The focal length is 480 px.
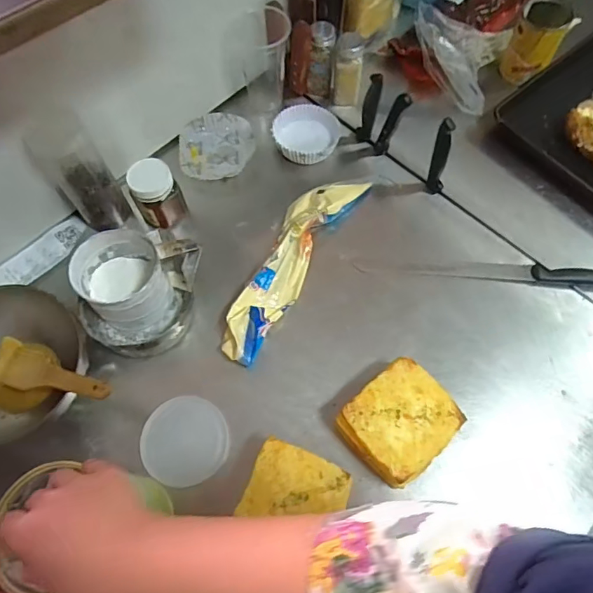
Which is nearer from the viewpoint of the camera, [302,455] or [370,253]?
[302,455]

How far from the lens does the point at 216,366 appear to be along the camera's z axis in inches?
27.77

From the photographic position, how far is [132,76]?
71.8 centimetres

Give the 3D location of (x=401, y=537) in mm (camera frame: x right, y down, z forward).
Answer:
(57, 131, 261)

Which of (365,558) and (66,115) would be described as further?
(66,115)

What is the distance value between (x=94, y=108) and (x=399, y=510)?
2.247 ft

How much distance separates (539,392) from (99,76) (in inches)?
29.87

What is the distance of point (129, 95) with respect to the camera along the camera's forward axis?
0.728 metres

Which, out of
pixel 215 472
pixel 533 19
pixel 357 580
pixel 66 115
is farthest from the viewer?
pixel 533 19

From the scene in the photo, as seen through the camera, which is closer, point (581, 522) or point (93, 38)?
point (581, 522)

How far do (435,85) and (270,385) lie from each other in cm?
59.7

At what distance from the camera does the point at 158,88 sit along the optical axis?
74.6cm

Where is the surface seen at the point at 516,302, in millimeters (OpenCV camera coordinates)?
(320, 9, 696)

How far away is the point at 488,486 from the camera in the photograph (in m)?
0.601

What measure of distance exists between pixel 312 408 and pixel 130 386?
0.263 meters

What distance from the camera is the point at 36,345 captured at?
660mm

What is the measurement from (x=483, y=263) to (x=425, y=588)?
1.818 feet

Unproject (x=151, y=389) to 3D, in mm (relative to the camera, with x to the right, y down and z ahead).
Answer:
(-206, 132, 681)

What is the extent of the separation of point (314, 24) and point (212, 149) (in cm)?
26.2

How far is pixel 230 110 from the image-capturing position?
801 millimetres

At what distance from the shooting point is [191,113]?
784 mm

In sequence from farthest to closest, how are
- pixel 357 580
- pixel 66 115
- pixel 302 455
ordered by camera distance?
pixel 66 115 → pixel 302 455 → pixel 357 580

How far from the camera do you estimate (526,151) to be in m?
0.765
